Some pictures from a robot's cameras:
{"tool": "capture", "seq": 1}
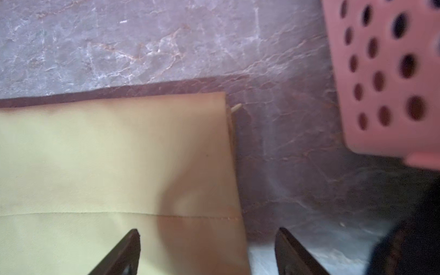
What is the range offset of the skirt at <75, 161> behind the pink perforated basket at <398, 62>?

approx. 1.7 inches

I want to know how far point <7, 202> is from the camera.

approx. 5.0 inches

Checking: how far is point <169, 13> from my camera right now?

approx. 5.5 inches

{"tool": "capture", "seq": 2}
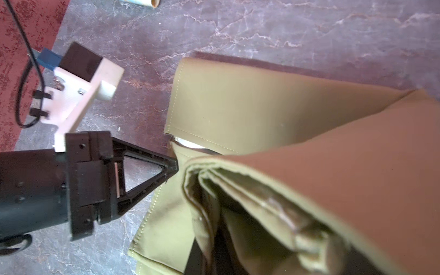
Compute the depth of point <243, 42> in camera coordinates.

approx. 8.2 inches

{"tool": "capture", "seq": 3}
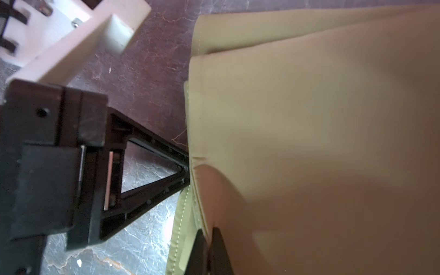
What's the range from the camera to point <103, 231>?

approx. 3.4 inches

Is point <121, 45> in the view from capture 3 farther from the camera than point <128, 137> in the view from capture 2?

no

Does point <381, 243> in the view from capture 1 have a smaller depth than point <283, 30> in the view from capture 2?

yes

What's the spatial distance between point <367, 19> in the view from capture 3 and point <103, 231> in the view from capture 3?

approx. 7.9 inches

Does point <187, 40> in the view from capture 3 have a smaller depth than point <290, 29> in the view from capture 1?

no

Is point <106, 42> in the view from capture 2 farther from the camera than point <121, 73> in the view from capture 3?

yes

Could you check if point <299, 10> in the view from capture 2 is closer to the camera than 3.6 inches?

no

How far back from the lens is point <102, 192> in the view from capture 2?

approx. 4.7 inches

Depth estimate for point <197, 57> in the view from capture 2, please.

approx. 8.8 inches

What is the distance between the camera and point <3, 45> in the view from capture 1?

approx. 6.0 inches

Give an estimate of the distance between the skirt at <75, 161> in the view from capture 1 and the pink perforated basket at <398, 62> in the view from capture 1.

approx. 7.3 inches

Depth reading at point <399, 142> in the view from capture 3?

approx. 4.6 inches

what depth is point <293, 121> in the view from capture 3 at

approx. 4.8 inches

